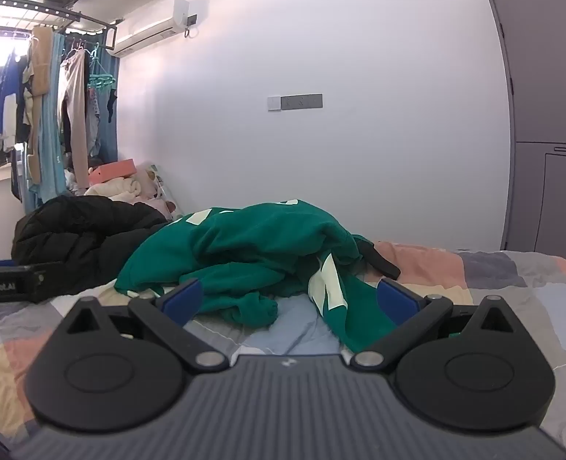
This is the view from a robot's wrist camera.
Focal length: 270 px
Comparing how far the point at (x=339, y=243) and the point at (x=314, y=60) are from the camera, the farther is the point at (x=314, y=60).
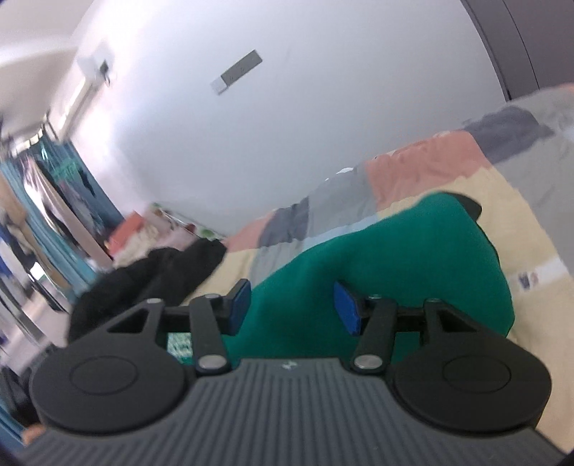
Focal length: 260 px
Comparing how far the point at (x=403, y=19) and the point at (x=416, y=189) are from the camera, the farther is the point at (x=403, y=19).
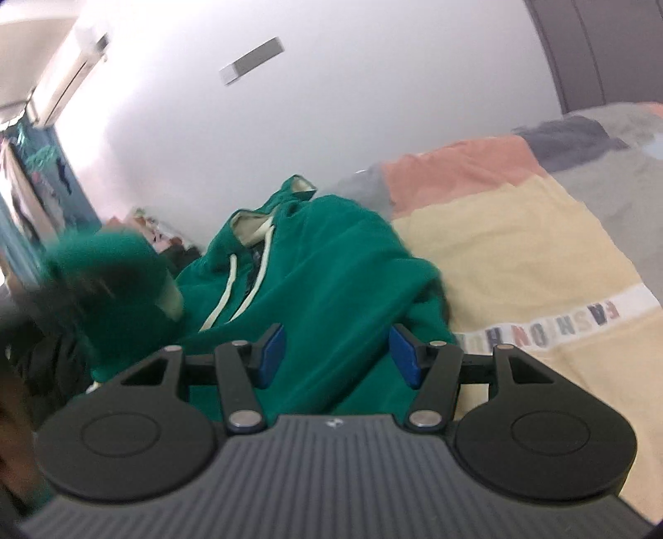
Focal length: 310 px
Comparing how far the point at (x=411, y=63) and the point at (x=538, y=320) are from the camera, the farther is the point at (x=411, y=63).
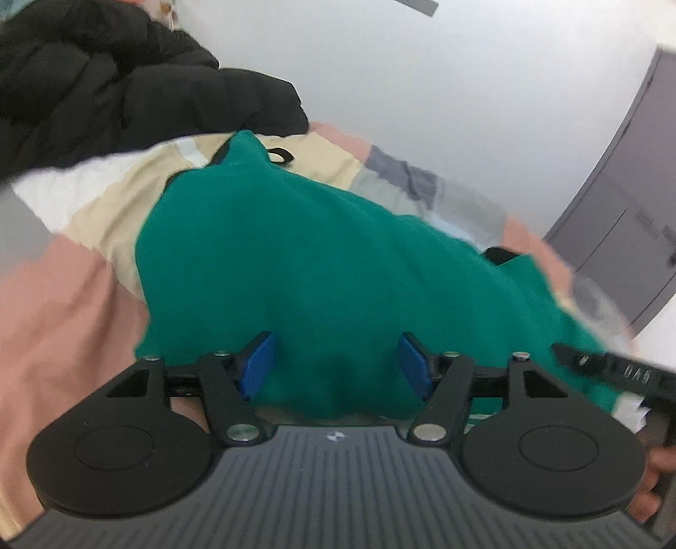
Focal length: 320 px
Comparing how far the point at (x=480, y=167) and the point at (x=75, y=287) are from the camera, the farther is the point at (x=480, y=167).
